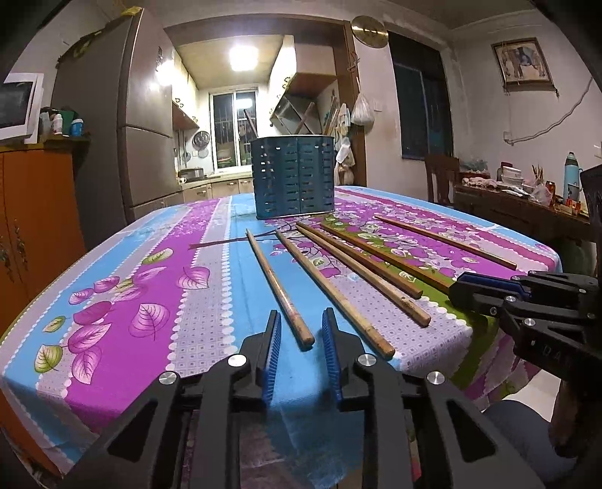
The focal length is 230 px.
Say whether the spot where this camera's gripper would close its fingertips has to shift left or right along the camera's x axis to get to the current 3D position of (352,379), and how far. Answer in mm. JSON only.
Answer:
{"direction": "right", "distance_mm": 18}

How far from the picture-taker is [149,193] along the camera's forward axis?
0.884 m

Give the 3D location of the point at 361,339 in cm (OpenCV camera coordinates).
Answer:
(3.4, 4.6, 11.9)

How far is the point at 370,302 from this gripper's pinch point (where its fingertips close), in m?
0.053

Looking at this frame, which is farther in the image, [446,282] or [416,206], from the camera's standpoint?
[416,206]

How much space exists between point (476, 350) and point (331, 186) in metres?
0.352

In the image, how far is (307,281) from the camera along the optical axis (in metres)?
0.186

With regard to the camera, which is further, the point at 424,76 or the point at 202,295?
the point at 424,76

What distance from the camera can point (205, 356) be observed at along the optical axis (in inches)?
4.41

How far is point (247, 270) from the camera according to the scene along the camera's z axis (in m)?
0.212

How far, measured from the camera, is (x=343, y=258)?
21.7 centimetres

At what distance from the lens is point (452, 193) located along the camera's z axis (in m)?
1.794

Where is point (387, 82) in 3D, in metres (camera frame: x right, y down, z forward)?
(0.717, -1.418, 1.401)

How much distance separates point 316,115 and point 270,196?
2351mm

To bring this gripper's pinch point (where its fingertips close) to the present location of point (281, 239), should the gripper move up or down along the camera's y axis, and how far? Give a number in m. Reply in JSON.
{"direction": "up", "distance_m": 0.056}

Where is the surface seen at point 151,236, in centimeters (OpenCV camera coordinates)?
(-27.2, -3.6, 36.2)

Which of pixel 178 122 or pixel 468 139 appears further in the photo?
pixel 178 122

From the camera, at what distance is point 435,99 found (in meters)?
1.632

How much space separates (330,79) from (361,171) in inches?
38.41

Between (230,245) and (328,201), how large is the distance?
8.15 inches

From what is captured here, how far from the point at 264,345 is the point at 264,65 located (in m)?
3.469

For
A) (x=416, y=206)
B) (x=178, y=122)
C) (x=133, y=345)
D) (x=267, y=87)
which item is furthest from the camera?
(x=267, y=87)

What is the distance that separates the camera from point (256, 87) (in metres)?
3.004

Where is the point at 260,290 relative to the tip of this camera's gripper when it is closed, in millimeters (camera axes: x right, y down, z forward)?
(-30, -8, 46)

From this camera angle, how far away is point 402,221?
35.0 centimetres

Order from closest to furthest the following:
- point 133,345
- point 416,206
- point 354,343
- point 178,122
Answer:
1. point 354,343
2. point 133,345
3. point 416,206
4. point 178,122

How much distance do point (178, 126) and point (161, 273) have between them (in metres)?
3.365
